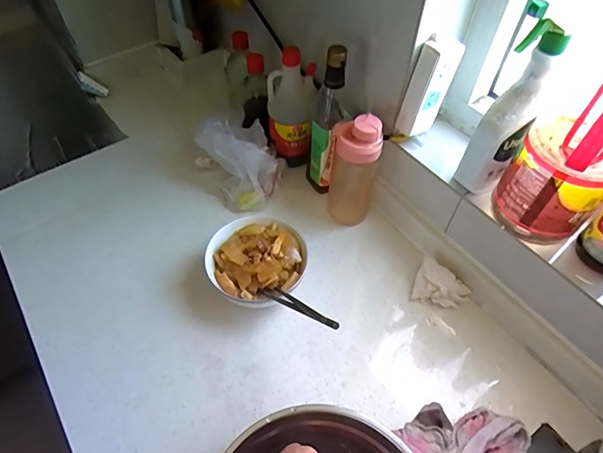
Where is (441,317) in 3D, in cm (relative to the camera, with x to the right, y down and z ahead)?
(21.3, 14.0, 63.2)

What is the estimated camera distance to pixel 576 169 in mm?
440

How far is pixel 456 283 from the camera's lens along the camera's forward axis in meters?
0.631

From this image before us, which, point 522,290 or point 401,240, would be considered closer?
point 522,290

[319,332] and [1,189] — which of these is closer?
[319,332]

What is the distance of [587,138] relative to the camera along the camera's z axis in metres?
0.419

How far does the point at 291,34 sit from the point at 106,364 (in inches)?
24.15

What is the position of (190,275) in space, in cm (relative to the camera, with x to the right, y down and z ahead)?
(-18.2, 8.1, 66.6)

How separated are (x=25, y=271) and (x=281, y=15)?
0.608 metres

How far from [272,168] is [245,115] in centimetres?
15.6

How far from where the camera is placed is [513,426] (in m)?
0.511

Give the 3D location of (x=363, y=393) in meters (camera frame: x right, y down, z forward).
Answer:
(0.085, 0.230, 0.558)

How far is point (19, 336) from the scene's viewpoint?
1.162 m

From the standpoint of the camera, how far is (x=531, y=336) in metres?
0.606

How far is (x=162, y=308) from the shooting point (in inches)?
24.96

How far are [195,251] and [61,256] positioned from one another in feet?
0.773

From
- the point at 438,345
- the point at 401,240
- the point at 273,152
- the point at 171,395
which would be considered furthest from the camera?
the point at 273,152

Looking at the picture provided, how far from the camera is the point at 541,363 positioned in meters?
0.596

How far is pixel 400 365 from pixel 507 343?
0.173 metres

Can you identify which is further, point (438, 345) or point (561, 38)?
point (438, 345)

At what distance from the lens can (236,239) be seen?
62.3 cm

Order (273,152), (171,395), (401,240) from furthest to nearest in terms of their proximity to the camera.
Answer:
1. (273,152)
2. (401,240)
3. (171,395)

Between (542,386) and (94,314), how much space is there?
2.188ft
